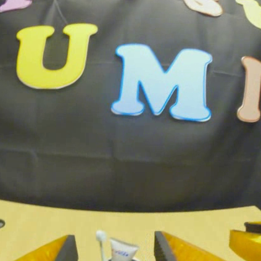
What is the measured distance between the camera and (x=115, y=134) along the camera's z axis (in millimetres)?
901

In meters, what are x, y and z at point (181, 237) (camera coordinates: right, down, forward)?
(0.195, 0.434, 0.598)

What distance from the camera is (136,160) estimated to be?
2.996 ft

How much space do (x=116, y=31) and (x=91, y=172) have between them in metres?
0.811

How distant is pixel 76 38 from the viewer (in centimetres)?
86.2

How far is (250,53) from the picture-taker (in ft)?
3.116

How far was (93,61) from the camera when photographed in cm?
88.0

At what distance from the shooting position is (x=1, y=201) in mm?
673

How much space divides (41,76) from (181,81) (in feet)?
2.229

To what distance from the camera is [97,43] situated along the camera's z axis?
0.875 metres

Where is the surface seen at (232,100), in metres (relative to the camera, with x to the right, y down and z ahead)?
(0.551, -0.195, 0.941)

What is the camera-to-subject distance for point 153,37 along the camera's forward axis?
90.1 cm

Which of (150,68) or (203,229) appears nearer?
(203,229)

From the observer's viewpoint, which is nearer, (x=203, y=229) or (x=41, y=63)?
(x=203, y=229)

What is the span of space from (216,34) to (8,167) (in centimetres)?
139.4

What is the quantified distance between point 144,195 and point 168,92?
585mm
